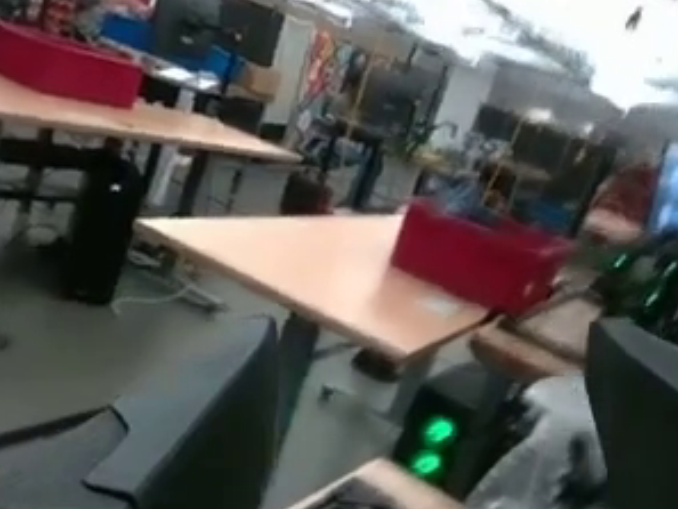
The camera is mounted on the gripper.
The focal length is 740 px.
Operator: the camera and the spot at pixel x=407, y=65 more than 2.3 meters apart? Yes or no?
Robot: yes
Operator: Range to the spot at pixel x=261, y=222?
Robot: about 2.16 meters
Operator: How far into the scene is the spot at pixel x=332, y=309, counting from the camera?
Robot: about 1.61 meters
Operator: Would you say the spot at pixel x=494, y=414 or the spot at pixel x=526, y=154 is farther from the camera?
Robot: the spot at pixel x=526, y=154
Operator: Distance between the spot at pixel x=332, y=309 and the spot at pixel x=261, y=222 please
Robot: about 0.63 meters
